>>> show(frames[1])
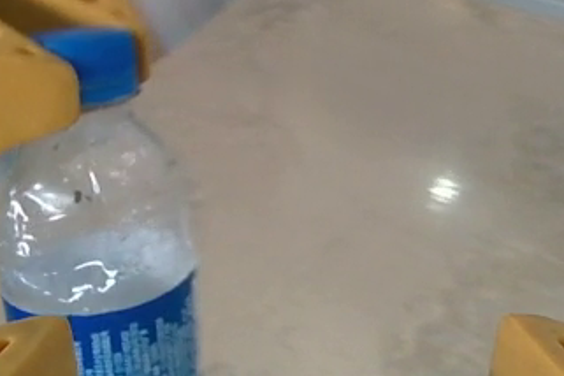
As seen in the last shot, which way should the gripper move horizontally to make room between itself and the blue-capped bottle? right
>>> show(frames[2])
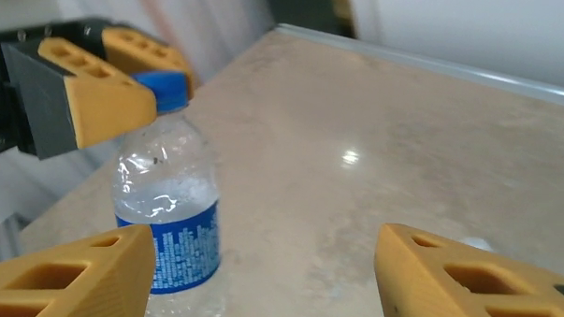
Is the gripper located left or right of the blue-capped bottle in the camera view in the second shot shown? right
